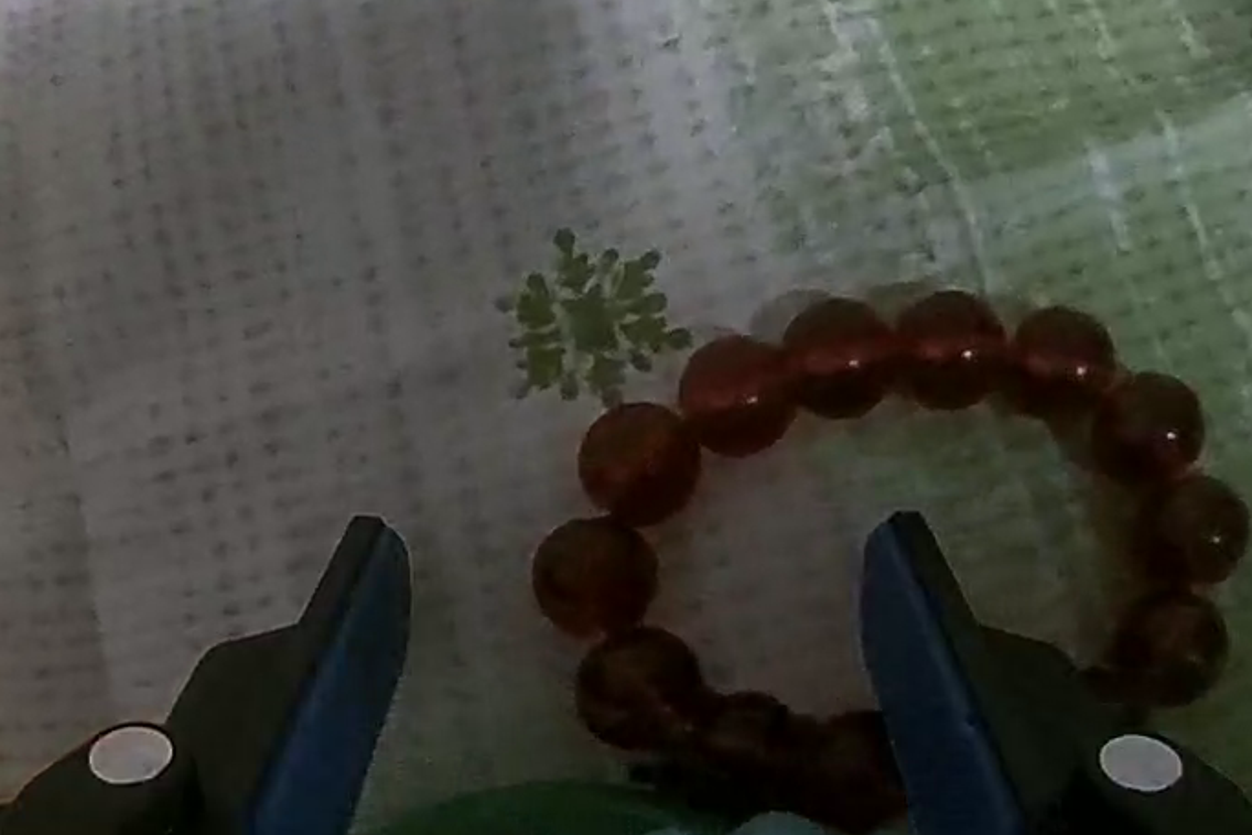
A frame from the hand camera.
### will need to grip the bead @ column 636, row 456, how wide is it
Close to 13 mm.

